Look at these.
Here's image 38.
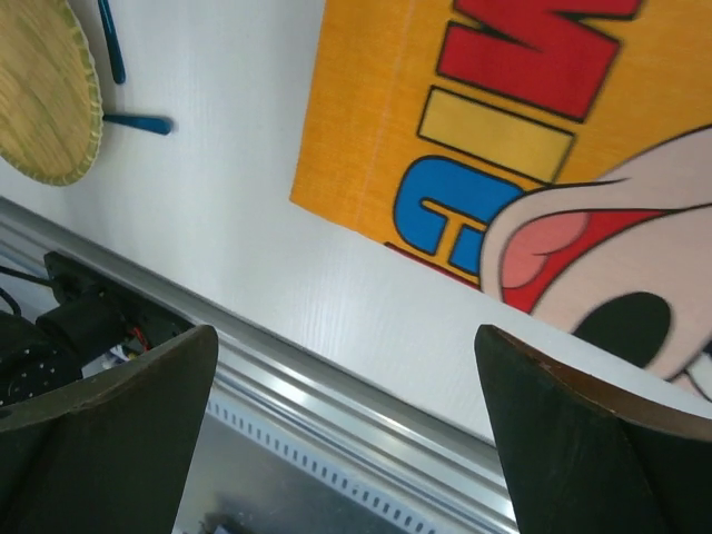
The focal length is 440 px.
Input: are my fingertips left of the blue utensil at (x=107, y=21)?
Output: No
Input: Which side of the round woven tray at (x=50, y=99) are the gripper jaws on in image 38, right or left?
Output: Right
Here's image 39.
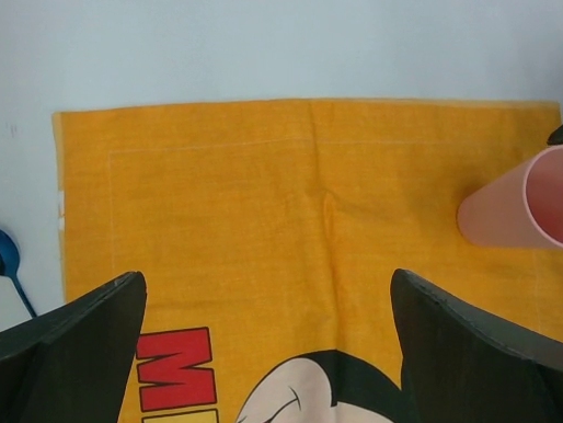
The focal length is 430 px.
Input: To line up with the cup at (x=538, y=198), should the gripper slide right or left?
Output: Right
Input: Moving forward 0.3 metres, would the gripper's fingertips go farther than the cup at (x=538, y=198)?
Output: Yes
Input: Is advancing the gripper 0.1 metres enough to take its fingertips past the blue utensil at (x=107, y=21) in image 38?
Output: No
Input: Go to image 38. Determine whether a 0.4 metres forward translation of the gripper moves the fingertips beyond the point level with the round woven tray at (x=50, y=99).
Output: Yes
